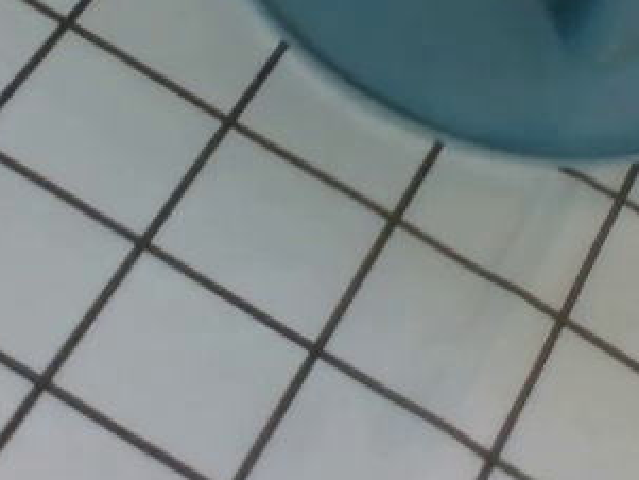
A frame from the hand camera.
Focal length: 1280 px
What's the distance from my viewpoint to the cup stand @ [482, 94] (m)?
0.340 m

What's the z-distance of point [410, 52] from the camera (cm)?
34.1 cm

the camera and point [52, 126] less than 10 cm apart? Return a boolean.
False

